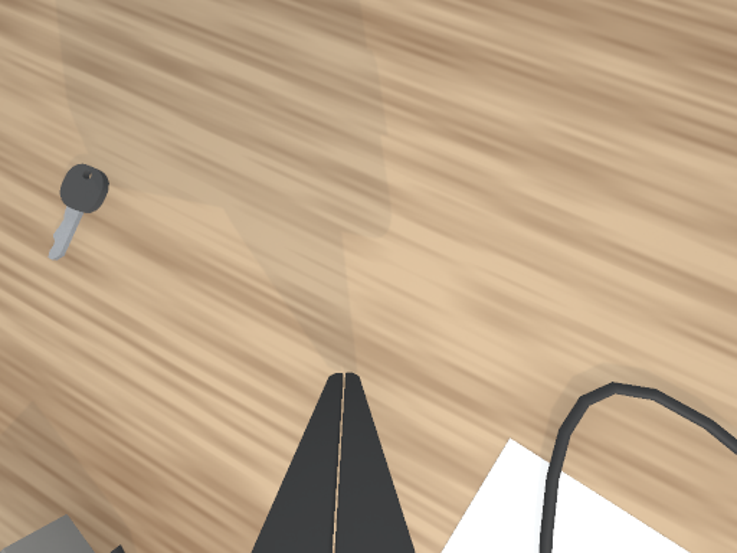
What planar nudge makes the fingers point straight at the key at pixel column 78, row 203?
10.9cm to the left, 4.4cm up
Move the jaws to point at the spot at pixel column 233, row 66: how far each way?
4.5cm to the left, 9.3cm up
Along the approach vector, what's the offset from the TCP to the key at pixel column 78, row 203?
5.3cm
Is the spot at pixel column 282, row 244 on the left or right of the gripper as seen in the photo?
left
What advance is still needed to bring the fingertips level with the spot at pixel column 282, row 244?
3.3cm
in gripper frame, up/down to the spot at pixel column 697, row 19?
10.8cm up
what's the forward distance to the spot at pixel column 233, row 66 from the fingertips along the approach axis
7.8cm
